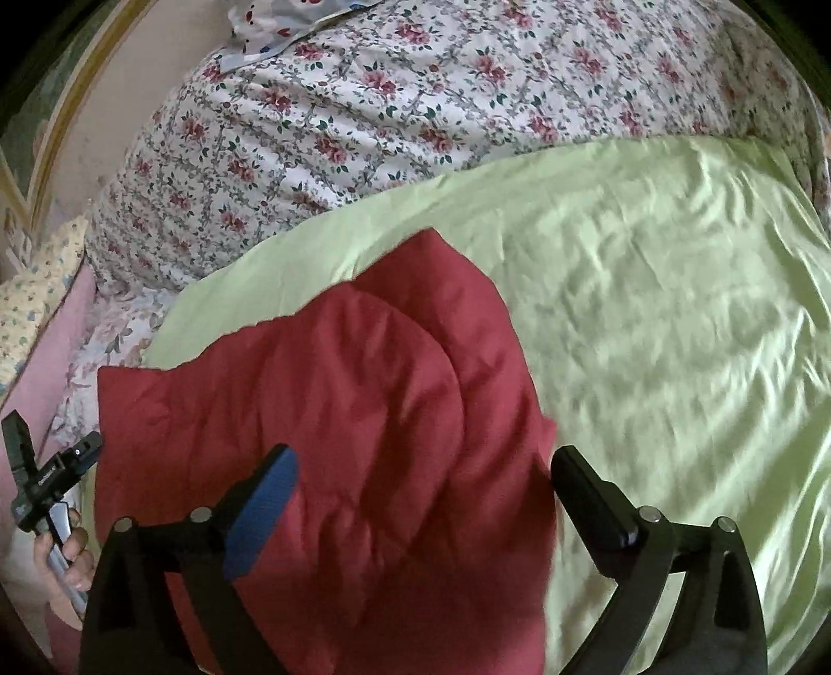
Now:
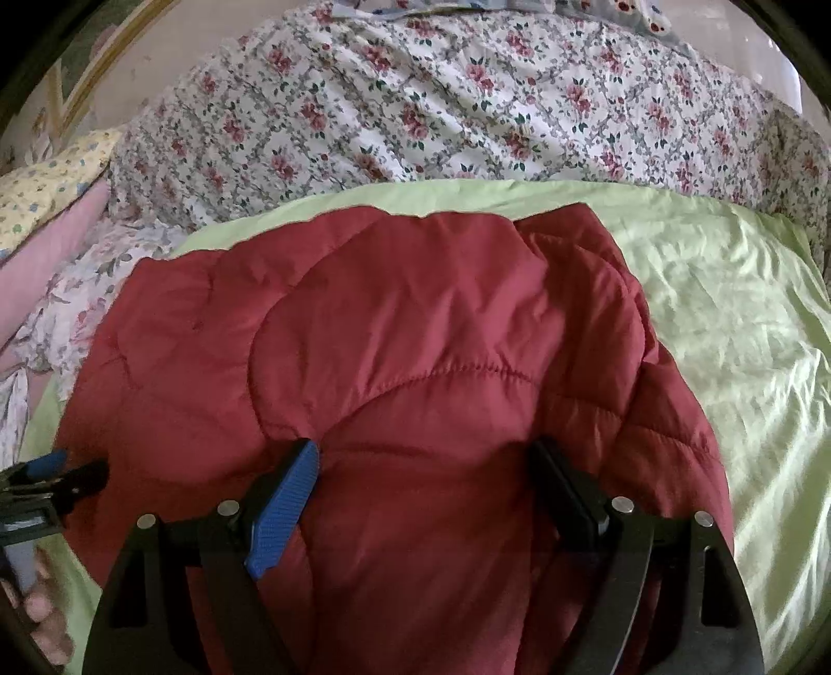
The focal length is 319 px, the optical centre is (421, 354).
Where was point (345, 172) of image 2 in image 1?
[287, 211]
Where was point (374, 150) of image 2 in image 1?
[304, 186]
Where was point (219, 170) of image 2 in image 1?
[181, 236]
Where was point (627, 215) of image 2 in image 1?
[557, 188]
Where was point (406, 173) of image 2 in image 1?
[340, 196]
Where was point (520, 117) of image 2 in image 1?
[429, 111]
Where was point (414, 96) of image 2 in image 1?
[321, 125]
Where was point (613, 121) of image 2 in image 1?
[534, 82]
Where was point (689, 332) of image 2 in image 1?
[617, 326]
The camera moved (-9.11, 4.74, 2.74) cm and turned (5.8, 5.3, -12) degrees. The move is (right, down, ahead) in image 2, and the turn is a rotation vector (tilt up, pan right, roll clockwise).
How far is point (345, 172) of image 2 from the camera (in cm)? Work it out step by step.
Match in image 1: (287, 211)
Lens distortion: too large to triangulate
Depth by eye ~ 41.1 cm
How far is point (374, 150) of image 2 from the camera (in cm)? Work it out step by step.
Match in image 1: (304, 186)
Lens distortion: too large to triangulate
Depth by eye ~ 38.1 cm
